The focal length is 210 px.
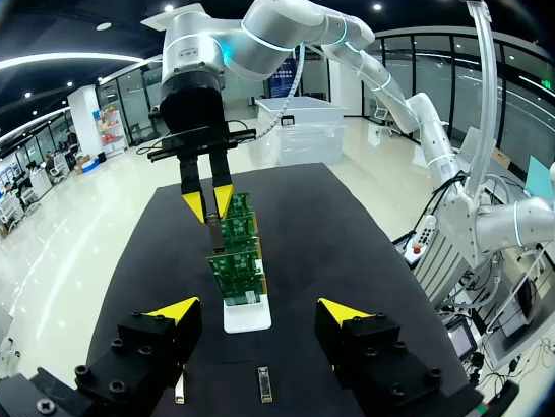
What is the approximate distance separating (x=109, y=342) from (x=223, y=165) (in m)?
0.403

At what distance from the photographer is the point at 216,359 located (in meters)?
0.265

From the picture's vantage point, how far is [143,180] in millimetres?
2904

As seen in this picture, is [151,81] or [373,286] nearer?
[373,286]

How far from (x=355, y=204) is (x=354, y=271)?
0.251 meters

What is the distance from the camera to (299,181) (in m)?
0.736

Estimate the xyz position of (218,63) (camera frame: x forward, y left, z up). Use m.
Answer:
(0.240, 0.078, 0.203)

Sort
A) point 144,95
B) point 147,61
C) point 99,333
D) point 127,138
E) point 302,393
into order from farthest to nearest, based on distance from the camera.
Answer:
point 127,138 → point 144,95 → point 147,61 → point 99,333 → point 302,393

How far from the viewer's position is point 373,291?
35.7cm

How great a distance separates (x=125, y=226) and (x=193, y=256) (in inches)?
82.23

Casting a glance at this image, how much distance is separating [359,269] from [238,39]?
47.5cm

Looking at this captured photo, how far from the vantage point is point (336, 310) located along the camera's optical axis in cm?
8.8

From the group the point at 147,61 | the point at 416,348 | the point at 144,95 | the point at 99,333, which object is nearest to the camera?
the point at 416,348

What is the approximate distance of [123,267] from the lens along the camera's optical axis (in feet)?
1.396

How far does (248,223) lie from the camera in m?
0.332

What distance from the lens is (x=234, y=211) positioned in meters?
0.391

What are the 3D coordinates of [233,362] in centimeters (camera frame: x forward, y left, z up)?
(26.2, 6.5, -23.6)

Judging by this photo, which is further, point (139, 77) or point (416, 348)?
point (139, 77)

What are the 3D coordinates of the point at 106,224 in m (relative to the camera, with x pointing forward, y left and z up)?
(2.003, 2.090, -0.158)

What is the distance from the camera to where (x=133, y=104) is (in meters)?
4.378

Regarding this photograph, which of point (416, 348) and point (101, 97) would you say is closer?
point (416, 348)

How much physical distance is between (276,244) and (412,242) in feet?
1.756

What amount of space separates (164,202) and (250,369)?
61.6 cm
